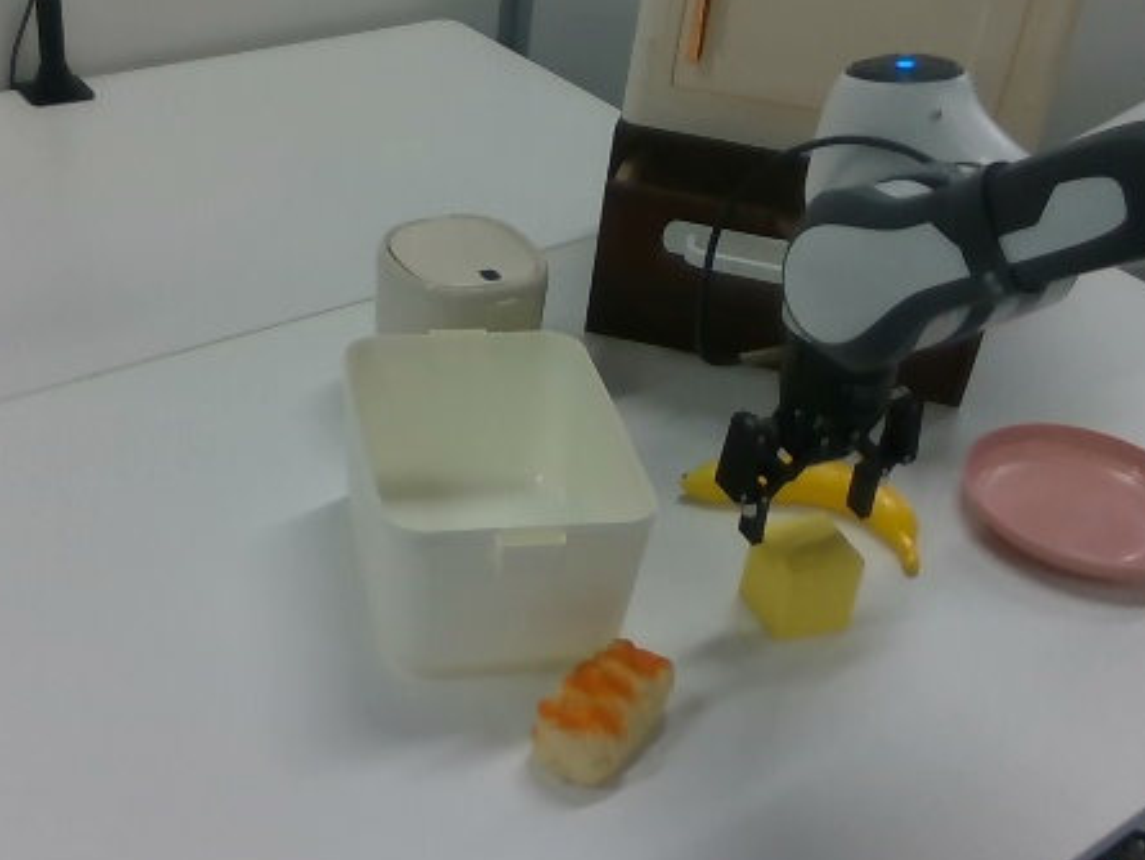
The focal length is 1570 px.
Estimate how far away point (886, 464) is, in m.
1.10
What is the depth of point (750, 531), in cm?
109.3
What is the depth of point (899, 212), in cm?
81.1
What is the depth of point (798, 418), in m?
1.04
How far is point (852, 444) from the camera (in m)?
1.08
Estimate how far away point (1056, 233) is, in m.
0.74
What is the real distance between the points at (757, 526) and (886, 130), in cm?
30.3
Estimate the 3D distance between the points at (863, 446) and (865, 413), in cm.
5.5
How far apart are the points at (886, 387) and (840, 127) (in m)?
0.19
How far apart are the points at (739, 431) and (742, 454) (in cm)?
1.6
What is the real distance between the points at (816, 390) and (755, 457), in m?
0.06
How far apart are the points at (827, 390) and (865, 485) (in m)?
0.13
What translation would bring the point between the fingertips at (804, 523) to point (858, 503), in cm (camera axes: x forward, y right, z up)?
1.1, 4.1, 1.4
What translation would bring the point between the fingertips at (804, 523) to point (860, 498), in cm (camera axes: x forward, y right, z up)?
0.7, 4.2, 1.8
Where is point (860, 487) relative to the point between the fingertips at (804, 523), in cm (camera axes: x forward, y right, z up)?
0.5, 4.2, 2.6
